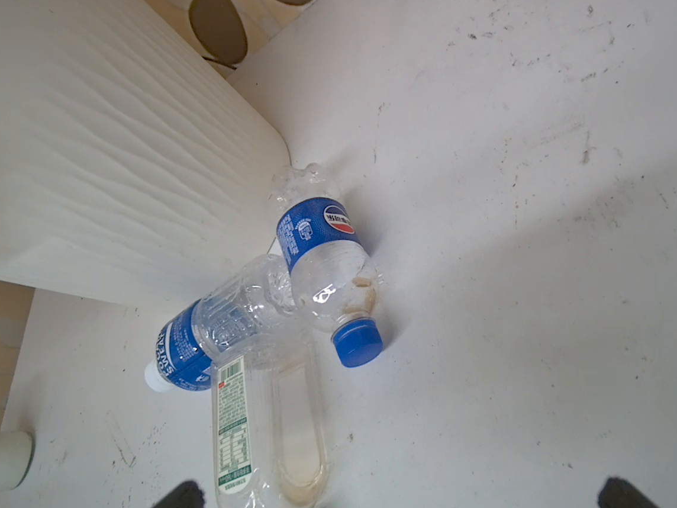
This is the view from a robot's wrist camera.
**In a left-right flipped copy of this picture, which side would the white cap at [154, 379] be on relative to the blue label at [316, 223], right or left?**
right

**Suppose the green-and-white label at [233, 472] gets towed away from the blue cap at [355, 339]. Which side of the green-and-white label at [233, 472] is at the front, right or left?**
left

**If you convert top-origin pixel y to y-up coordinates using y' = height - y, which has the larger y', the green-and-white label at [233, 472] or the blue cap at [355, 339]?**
the blue cap

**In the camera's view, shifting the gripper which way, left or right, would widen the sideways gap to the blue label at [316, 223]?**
right

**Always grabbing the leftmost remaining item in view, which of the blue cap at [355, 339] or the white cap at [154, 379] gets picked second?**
the blue cap

